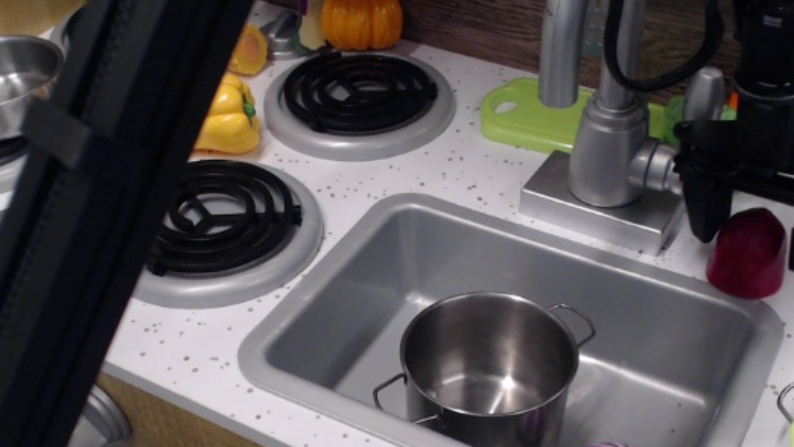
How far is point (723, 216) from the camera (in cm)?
53.2
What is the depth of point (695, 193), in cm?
50.4
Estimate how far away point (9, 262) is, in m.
0.173
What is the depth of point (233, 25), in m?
0.172
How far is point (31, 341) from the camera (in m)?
0.170
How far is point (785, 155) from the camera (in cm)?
45.5
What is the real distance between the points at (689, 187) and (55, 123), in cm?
39.7
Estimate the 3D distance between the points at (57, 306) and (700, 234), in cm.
42.1
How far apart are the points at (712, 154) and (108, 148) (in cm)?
39.6
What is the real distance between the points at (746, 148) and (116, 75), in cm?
37.4
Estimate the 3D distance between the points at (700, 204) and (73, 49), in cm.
40.0
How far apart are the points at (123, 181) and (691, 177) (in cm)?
38.8
